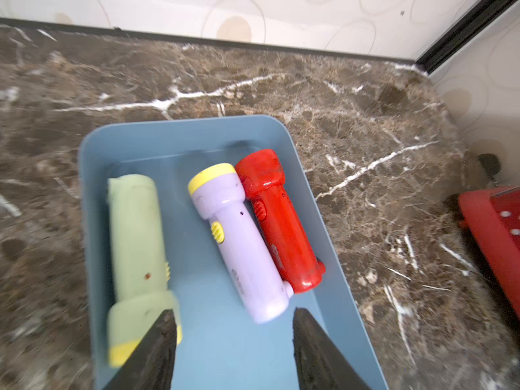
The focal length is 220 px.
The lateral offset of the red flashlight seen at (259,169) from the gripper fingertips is 0.023 meters right.
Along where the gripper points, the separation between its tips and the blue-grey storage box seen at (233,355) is 0.044 meters.
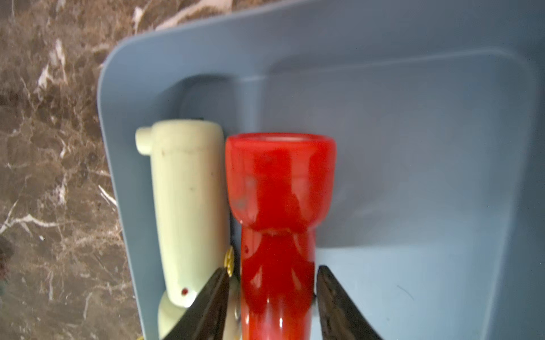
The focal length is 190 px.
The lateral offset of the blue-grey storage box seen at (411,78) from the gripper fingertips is 0.061 meters right.
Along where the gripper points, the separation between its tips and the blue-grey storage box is 0.030 meters.
